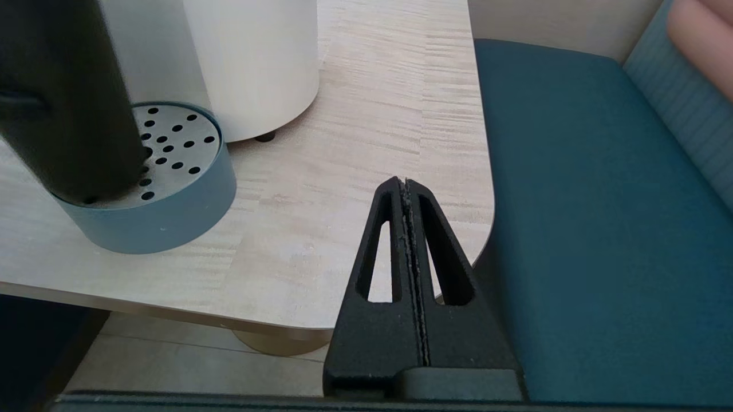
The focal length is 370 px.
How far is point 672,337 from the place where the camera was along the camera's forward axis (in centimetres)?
54.9

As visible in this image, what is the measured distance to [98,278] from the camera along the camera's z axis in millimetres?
251

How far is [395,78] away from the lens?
45.7 centimetres

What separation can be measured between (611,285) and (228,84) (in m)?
0.64

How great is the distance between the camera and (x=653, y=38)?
1.07 metres

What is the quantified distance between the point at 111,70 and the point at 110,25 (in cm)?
8.2

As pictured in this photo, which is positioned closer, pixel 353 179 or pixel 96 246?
pixel 96 246

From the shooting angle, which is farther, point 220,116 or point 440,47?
point 440,47

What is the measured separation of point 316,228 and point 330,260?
1.30 inches

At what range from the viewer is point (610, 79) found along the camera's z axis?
1052mm

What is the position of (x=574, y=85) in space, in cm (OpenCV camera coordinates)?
(57.7, -34.1, 101.9)

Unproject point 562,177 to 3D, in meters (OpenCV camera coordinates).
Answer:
(0.410, -0.066, 0.772)

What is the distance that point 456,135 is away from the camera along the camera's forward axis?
0.39 m

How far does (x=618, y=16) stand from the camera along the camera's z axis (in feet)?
3.76

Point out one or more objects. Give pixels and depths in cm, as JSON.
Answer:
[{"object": "perforated drip tray", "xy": [166, 194], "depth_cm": 24.7}, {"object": "teal seat", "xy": [601, 229], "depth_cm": 68.3}]

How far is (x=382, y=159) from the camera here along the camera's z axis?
0.36m

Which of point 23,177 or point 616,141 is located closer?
point 23,177

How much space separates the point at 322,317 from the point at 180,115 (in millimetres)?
202
